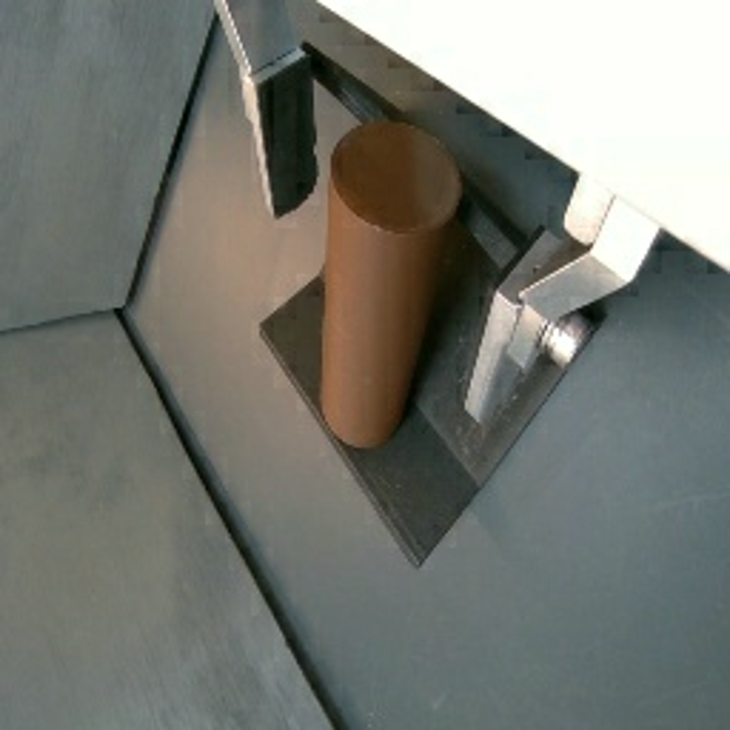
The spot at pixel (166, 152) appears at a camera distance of 12.2 inches.
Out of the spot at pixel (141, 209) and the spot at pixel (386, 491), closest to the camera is the spot at pixel (386, 491).
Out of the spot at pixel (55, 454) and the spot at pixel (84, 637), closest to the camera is the spot at pixel (84, 637).
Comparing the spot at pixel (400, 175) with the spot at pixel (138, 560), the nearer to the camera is the spot at pixel (400, 175).
